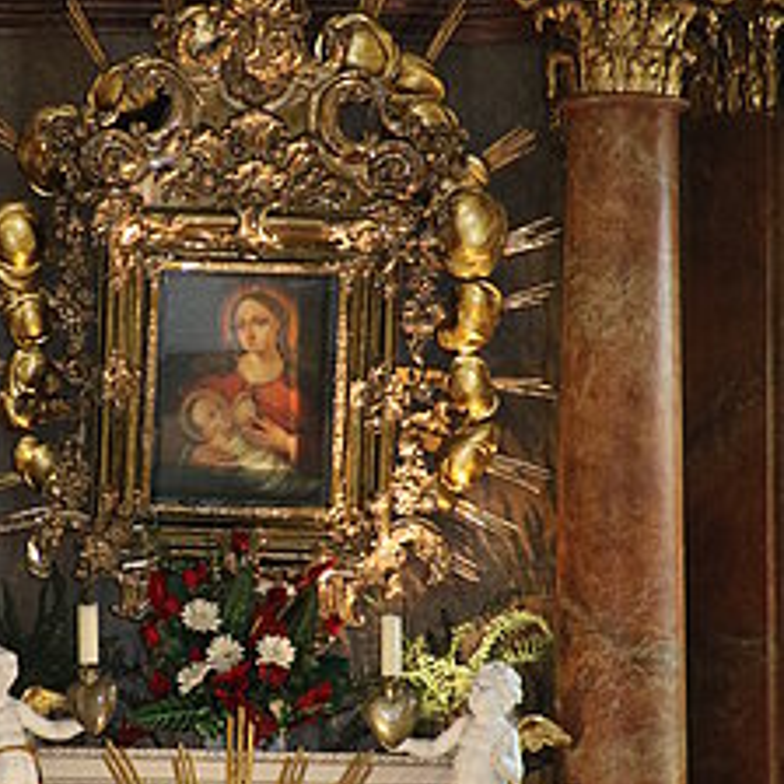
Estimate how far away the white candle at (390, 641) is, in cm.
1768.8
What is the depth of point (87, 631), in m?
17.64
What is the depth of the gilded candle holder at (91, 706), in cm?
1765.6
